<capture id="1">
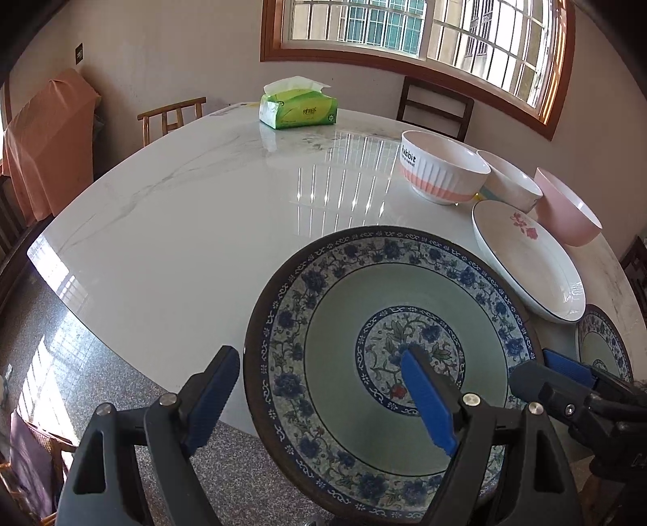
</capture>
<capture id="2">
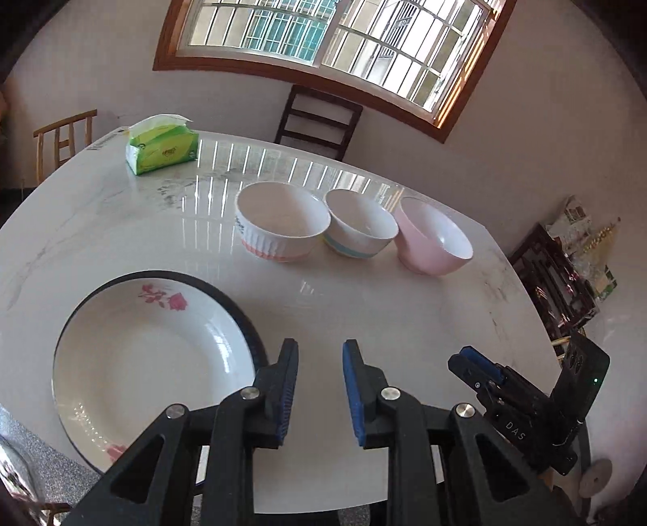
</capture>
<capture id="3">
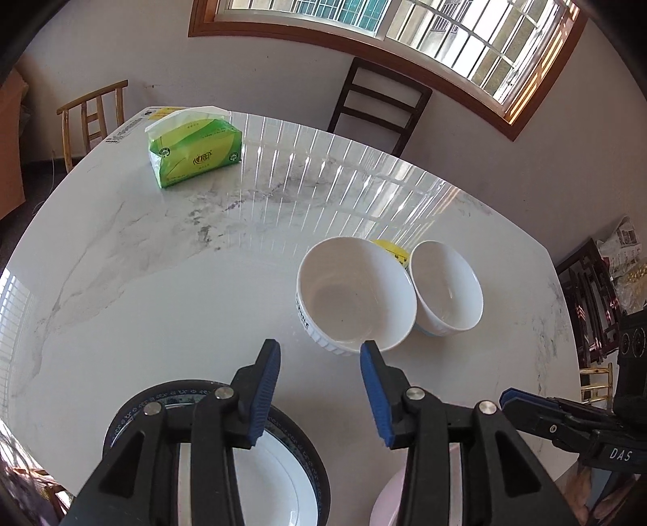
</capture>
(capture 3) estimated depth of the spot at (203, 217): 11 inches
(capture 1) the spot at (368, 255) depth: 7 inches
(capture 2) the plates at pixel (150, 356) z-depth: 7 inches
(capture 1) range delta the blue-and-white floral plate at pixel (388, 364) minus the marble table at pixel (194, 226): -3 inches
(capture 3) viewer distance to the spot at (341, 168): 16 inches
